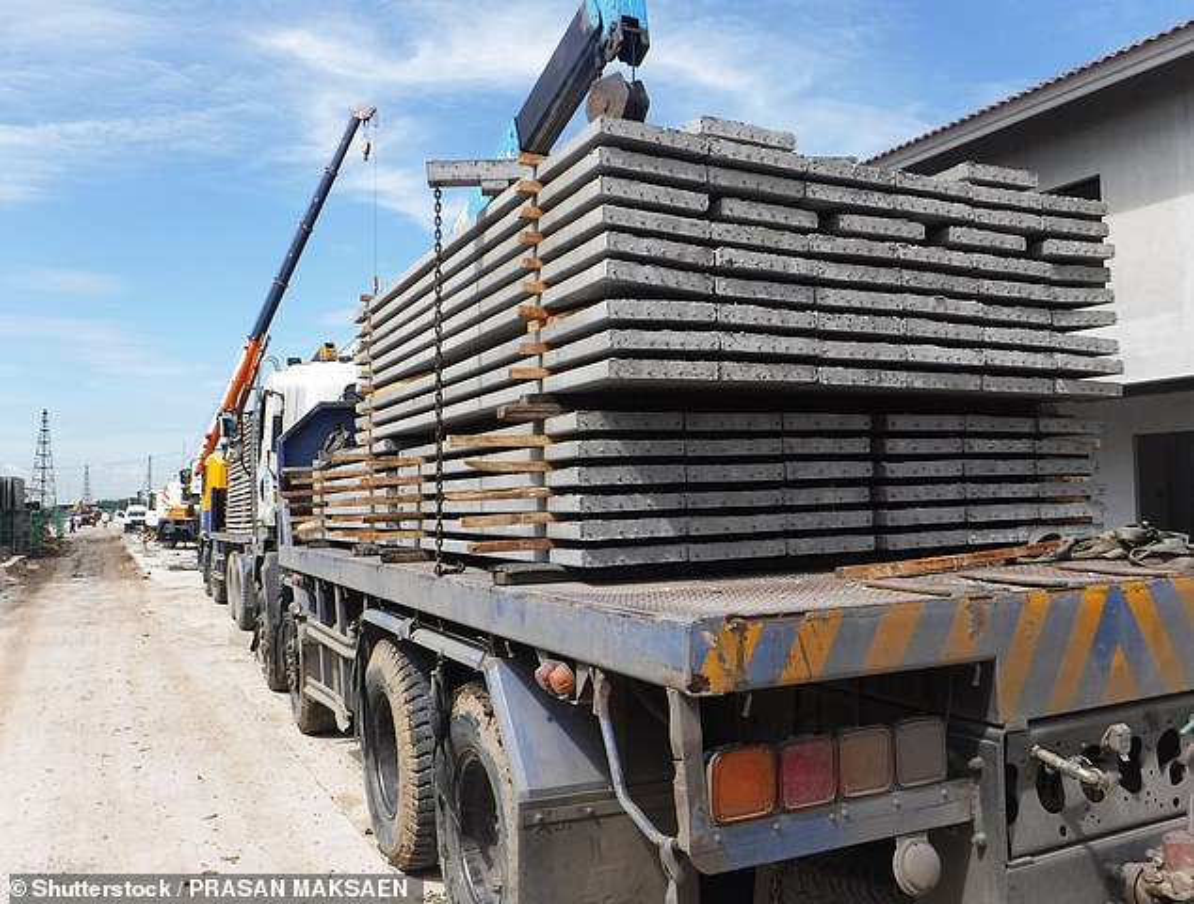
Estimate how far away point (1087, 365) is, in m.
4.43
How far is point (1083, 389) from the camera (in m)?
4.45
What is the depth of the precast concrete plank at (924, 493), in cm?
410.2
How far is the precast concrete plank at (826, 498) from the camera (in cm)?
392.4
